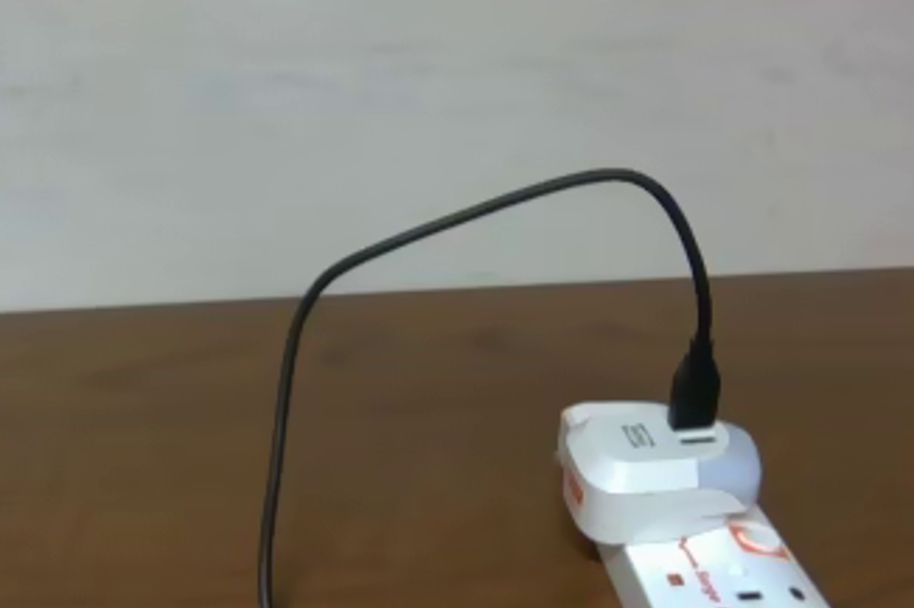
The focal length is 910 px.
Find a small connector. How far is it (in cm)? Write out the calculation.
Position in the image: (696, 374)
Endpoints: (693, 340), (693, 427)
Apparent size = 427 − 340 = 87 px
Physical size ≈ 3.3 cm
Distance from the camera = focal length × physical size ÷ apparent size = 910 × 3.3 ÷ 87 = 34.5 cm
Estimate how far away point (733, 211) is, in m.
0.595
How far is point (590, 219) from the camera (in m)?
0.594
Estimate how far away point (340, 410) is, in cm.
47.9
